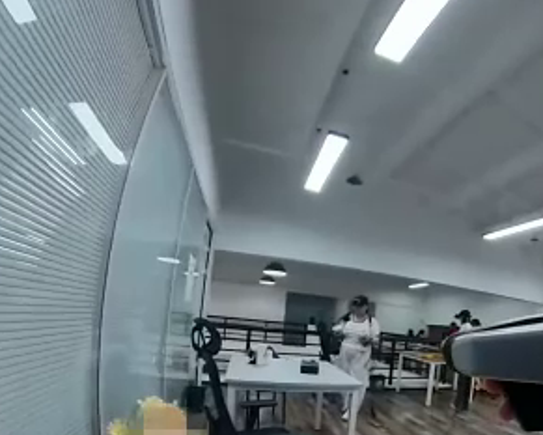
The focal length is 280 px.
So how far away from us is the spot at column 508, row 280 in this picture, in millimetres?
Approximately 4730 mm.

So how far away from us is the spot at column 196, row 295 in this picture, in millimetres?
Approximately 3555 mm.

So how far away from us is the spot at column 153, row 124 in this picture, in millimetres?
Approximately 1563 mm.

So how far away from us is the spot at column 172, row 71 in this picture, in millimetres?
Approximately 1592 mm.

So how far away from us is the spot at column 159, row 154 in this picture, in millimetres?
Approximately 1728 mm.

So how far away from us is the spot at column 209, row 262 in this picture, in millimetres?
Approximately 4396 mm.

